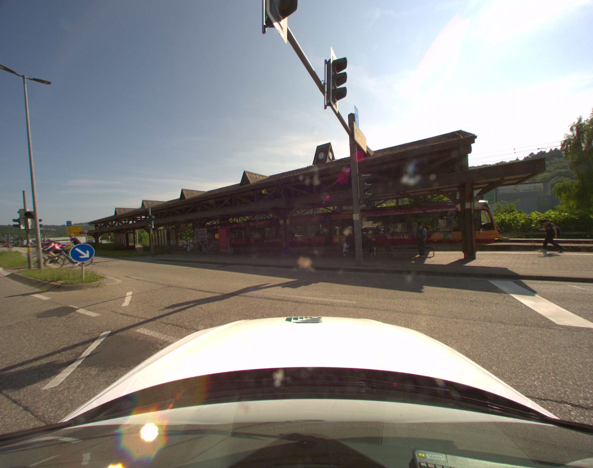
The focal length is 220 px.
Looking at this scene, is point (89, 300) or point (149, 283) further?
point (149, 283)

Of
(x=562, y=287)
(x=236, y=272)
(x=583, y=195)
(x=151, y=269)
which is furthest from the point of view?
(x=583, y=195)

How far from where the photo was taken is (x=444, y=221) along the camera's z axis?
16812 millimetres

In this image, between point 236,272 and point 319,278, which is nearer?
point 319,278

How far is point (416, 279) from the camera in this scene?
6755 mm

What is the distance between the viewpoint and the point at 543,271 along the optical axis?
22.4 feet

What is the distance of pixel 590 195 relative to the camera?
22253 millimetres

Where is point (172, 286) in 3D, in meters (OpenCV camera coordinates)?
(-4.11, 1.69, 7.10)

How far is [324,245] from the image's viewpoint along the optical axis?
871 inches

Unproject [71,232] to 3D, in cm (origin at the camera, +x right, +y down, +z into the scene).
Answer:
(-4068, -5, 3936)

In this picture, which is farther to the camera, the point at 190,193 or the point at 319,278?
the point at 190,193

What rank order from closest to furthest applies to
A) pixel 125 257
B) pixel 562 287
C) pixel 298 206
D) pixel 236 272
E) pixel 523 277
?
pixel 562 287
pixel 523 277
pixel 236 272
pixel 298 206
pixel 125 257

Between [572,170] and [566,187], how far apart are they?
5.94ft

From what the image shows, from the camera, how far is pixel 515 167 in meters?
7.56

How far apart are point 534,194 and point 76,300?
67044 mm

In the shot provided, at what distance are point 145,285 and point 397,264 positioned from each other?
368 inches

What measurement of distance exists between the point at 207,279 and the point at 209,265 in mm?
4028

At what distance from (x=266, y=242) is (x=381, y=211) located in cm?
1344

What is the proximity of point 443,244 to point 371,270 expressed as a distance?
11.1 m

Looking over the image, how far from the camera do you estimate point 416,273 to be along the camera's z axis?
7442 millimetres

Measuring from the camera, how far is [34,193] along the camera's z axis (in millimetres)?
10690

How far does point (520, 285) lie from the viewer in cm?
563

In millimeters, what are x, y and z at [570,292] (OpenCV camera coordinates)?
(6000, 1312, 4925)
